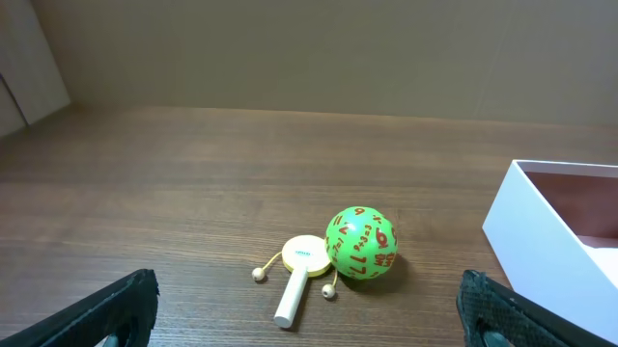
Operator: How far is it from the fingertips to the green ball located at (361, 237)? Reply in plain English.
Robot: Straight-line range from the fingertips to the green ball located at (361, 237): 174 mm.
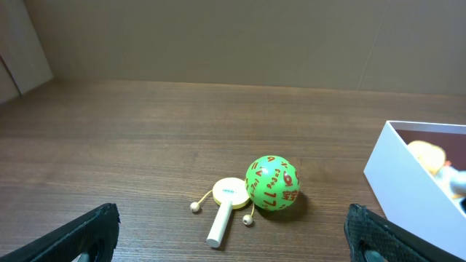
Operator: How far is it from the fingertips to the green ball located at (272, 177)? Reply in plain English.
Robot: Straight-line range from the fingertips to the green ball located at (272, 177): 174 mm.
